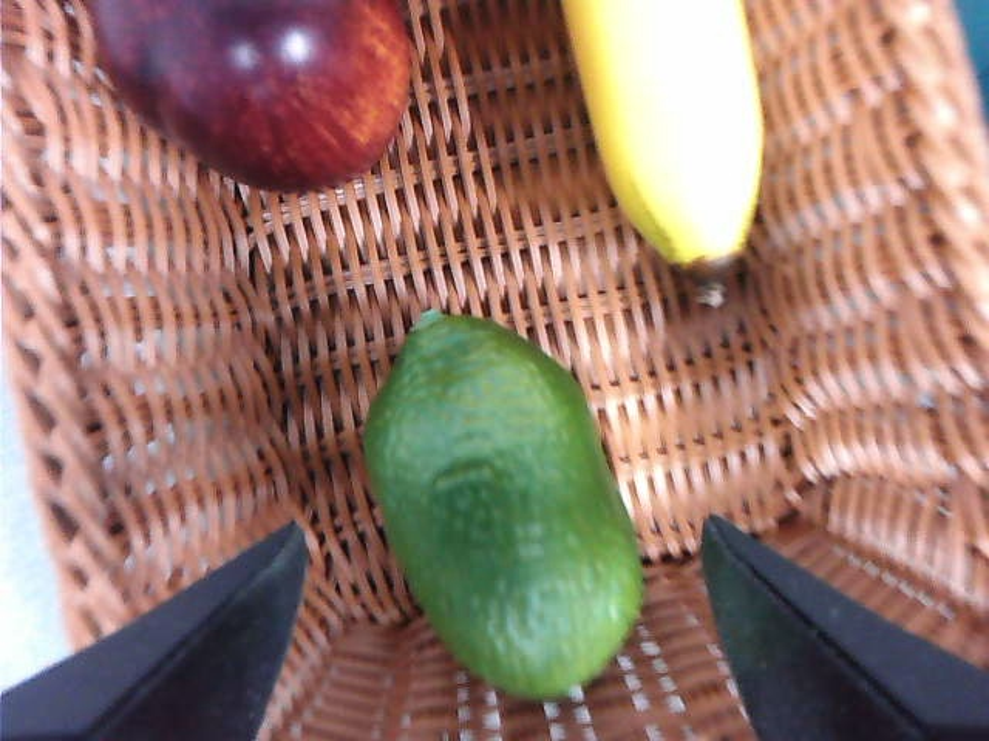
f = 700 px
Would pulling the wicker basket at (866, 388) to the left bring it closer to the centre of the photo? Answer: yes
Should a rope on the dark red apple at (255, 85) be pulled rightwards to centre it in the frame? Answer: yes
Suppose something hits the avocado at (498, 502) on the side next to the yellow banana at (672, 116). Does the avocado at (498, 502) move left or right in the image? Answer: left
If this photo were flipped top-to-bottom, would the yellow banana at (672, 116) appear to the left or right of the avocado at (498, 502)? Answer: right
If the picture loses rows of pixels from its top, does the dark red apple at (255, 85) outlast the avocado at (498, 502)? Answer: no
